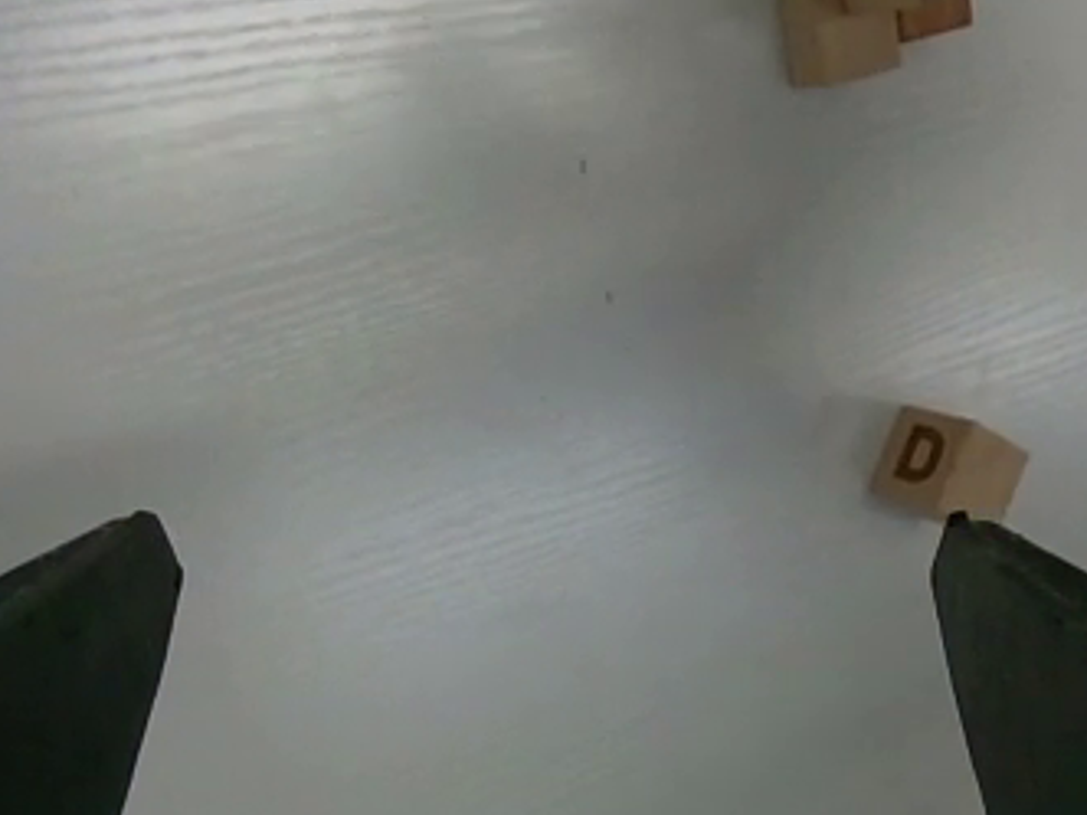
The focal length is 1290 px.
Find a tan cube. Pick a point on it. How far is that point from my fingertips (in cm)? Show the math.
Where the fingertips would meet: at (546, 544), depth ≈ 14.9 cm
Tan cube: at (944, 466), depth ≈ 38.3 cm
Forward = object depth - fingertip depth = 38.3 - 14.9 = 23.4 cm
Right of the fingertips ≈ 10.8 cm
Down from the fingertips ≈ 0.6 cm
Distance = √(forward² + right² + down²) = √(23.4² + 10.8² + 0.6²) = 25.8 cm
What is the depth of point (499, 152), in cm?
31.8
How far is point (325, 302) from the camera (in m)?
0.301
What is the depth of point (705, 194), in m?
0.352
